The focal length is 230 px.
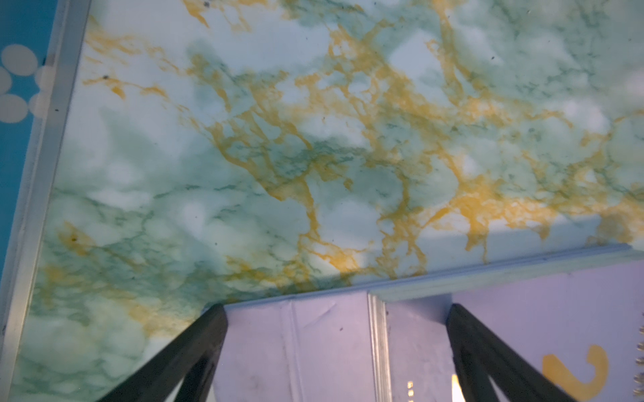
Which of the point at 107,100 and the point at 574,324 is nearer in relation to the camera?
the point at 107,100

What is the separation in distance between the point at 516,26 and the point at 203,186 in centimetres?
14.7

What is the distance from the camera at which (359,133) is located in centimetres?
9.5

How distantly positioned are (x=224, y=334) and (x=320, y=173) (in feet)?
0.256

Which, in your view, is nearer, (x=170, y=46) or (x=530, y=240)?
(x=170, y=46)

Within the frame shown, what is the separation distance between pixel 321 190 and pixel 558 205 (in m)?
0.113

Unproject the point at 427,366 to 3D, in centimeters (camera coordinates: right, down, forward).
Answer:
(4.5, 8.0, 10.7)

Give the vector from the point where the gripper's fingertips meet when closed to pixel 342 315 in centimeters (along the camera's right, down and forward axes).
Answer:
(0.4, 0.3, 0.6)

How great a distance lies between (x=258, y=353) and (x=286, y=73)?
0.114 metres

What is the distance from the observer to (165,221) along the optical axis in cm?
9.2

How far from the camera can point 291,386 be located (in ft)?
0.338

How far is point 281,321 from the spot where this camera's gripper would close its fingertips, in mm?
23

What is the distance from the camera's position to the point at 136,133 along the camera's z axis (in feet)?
0.287

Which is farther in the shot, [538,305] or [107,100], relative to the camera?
[538,305]

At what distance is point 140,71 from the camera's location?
0.280 feet

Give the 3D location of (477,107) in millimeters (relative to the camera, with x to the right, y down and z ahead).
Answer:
(63, -33, 99)

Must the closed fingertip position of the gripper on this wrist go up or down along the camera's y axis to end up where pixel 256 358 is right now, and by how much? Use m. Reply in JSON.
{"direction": "down", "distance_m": 0.020}

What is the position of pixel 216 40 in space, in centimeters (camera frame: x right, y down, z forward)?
(-4.5, -5.4, 8.7)

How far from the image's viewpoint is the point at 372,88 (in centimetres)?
9.4

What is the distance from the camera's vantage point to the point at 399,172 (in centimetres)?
9.9

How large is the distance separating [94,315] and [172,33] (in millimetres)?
111

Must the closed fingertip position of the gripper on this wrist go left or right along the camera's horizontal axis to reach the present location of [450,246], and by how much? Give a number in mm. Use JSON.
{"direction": "right", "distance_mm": 54}

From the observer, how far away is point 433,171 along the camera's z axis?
100 mm

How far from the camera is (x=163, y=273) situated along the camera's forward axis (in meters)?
0.094
